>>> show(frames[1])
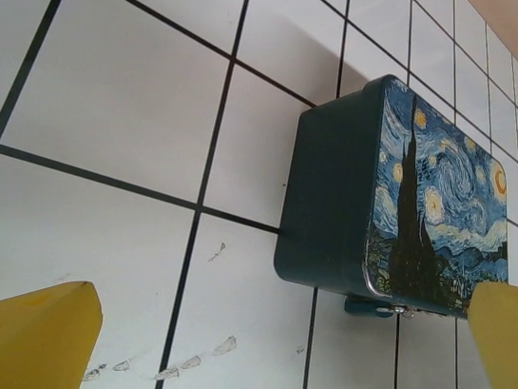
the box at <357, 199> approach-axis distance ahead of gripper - 100 millimetres.
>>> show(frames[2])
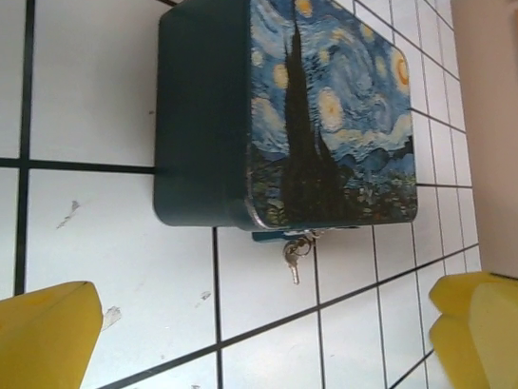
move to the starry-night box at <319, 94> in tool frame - 18 millimetres to the right, 18 millimetres up, 119 millimetres forward.
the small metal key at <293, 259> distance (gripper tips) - 186 millimetres.
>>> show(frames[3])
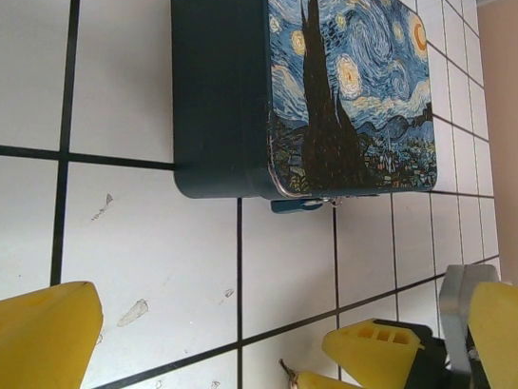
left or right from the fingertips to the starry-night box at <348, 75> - Right.
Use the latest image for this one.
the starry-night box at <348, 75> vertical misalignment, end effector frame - 26 millimetres up.
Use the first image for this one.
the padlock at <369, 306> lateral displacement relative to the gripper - 61 millimetres to the right.
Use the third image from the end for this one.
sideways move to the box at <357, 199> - 39 millimetres to the right.
